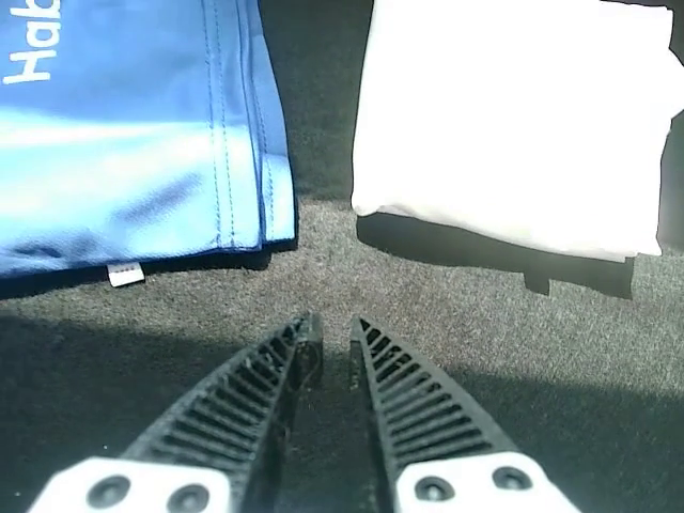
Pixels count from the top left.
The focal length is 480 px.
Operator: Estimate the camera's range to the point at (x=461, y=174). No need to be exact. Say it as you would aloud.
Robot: nine inches
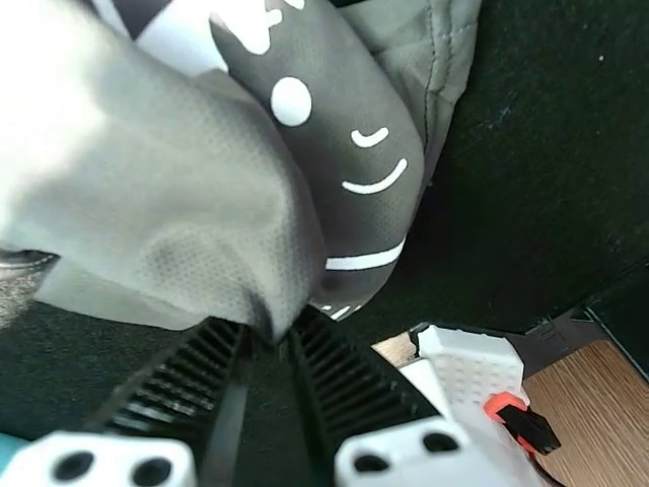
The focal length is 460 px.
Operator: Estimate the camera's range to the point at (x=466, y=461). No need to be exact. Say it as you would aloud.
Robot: three inches
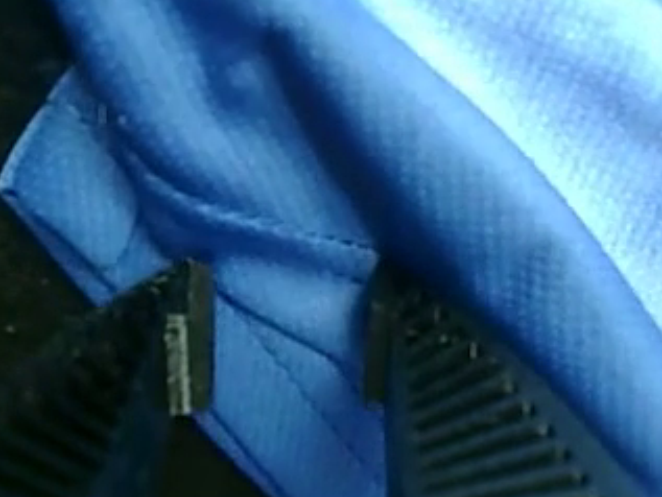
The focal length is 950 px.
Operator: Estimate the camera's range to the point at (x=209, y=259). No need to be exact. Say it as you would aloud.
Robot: five inches
